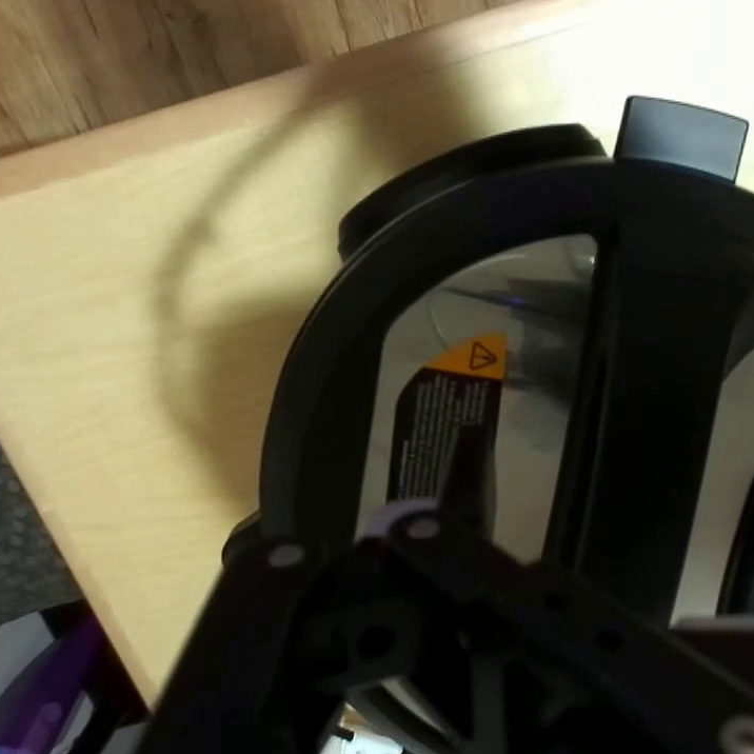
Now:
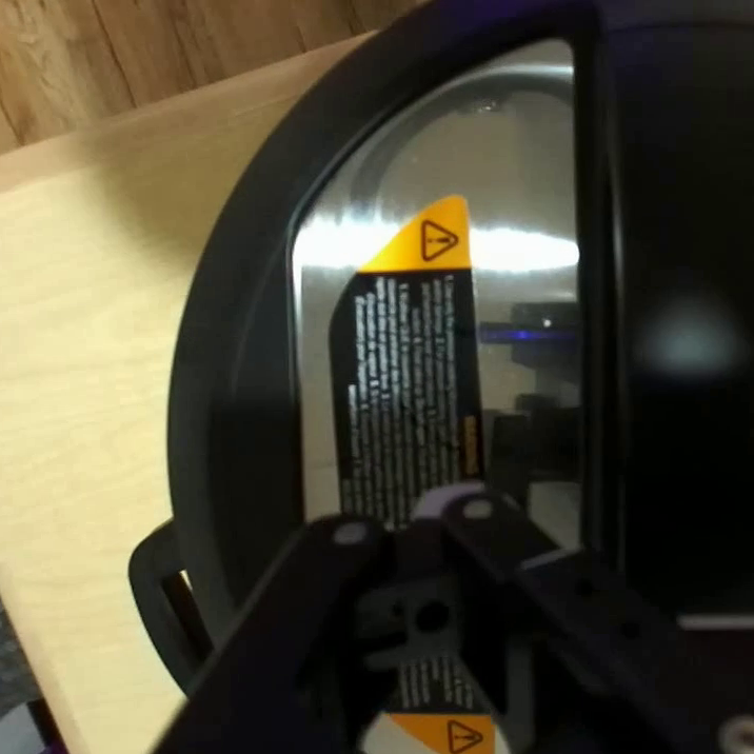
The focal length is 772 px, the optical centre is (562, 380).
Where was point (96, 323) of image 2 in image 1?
[126, 308]
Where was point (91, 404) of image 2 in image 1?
[125, 378]
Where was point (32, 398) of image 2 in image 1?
[71, 372]
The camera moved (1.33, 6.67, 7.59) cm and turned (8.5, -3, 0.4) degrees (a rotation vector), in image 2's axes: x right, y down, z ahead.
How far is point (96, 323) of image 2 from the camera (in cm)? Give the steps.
In image 1: (126, 308)
Lens distortion: small
Corrected for the turn = (126, 308) rotated by (-8.5, 3, -0.4) degrees = (179, 426)
Shift in y = 426 - 323 = 103 px
Pixels from centre = 426 - 380 = 46 px
Depth = (focal length * move down - pixels from centre * move ahead) / shift = (772 * 6.67 - 46 * 7.59) / 103 = (5149.24 - 349.14) / 103 = 4800.1 / 103 = 46.6 cm
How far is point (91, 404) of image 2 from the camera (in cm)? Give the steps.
In image 1: (125, 378)
Lens distortion: small
Corrected for the turn = (125, 378) rotated by (-8.5, 3, -0.4) degrees = (173, 495)
Shift in y = 495 - 404 = 91 px
Pixels from centre = 495 - 380 = 115 px
Depth = (focal length * move down - pixels from centre * move ahead) / shift = (772 * 6.67 - 115 * 7.59) / 91 = (5149.24 - 872.85) / 91 = 4276.39 / 91 = 47.0 cm
